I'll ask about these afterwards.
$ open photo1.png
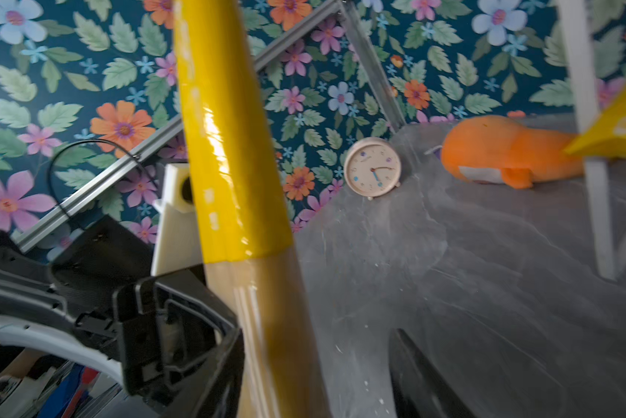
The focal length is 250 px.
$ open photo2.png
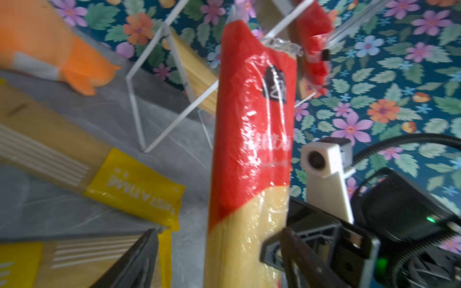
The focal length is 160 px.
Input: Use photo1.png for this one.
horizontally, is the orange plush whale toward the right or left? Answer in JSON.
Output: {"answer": "right"}
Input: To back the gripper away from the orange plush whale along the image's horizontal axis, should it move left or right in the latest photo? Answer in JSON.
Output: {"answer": "right"}
